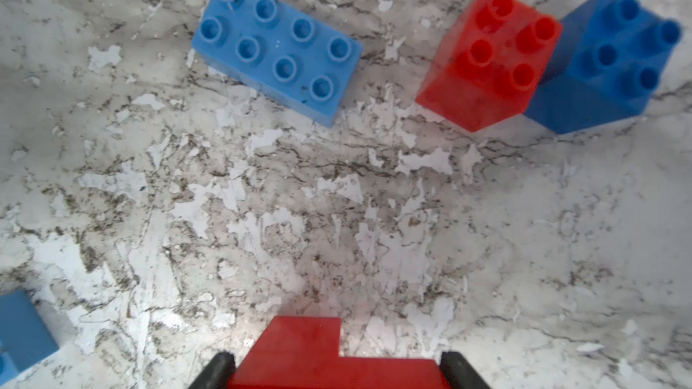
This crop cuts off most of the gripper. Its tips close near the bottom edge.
In the gripper's own frame, what is the left/right and up/down move toward the pale blue oblong brick at (277, 45) in inches? A rough figure will do. Format: JSON Count right and up as positive.
Answer:
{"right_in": -1, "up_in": 3}
How far vertically does the dark blue square brick at (605, 59) sit from the gripper's forward line, in the gripper's own frame in inches? A rough figure will do. Format: JSON Count up as positive.
Answer:
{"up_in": 3}
What lateral offset separates the red square brick at (488, 57) from the gripper's fingertips in inches? A rough figure will do. Format: JSON Count right as positive.
Answer:
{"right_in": 2}
To center the gripper's aim on the red square brick at (488, 57), which vertical direction in the camera picture? Format: JSON
Answer:
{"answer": "up"}
side-to-side offset of the dark blue square brick at (605, 59) from fingertips
In inches, please. A rough figure will do. Format: JSON Use signs: + is right.
Answer:
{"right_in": 4}
Report the distance the red square brick at (488, 57) lies ahead of the fingertips along the gripper's heading. In inches, please. A rough figure will do. Format: JSON
Answer:
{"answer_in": 2}
